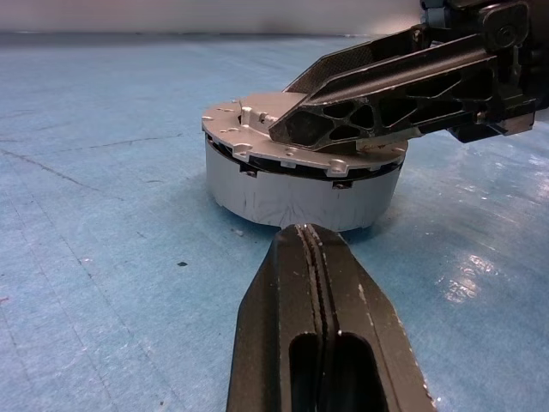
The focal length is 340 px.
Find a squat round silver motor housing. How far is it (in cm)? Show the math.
Position in the image: (273, 184)
Opposite edges: (206, 154), (400, 167)
Span in pixels = sqrt((400 - 206)^2 + (167 - 154)^2) = 194 px
Actual span ≈ 8.2 cm
Distance from the camera = focal length * actual span / span in pixels = 340 * 8.2 / 194 = 14.4 cm
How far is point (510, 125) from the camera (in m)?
0.125
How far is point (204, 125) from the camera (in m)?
0.144
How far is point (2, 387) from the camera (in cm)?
8.4
